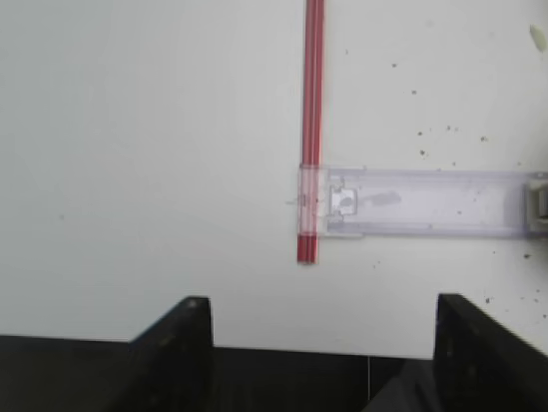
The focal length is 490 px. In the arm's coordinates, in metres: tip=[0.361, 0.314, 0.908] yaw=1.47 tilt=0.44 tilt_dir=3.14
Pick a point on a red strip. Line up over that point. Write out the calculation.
Red strip: at (313, 50)
Where the gripper would land: (333, 286)
Offset right in the picture ≈ -0.009 m
Offset up in the picture ≈ 0.131 m
Picture right, in the arm's axes = (cos(yaw), sin(yaw)) = (cos(1.47), sin(1.47)) = (0.101, 0.995)
Picture up, in the arm's axes = (-sin(yaw), cos(yaw)) = (-0.995, 0.101)
Move = offset right × picture right + offset up × picture up = -0.009 × (0.101, 0.995) + 0.131 × (-0.995, 0.101) = (-0.131, 0.004) m
New position = tip + move = (0.361, 0.314) + (-0.131, 0.004) = (0.230, 0.318) m
Distance to move = √((-0.131)² + 0.004²) = 0.131 m
Lined up before moving (within 0.02 m)? 0.131 ≥ 0.02, so no
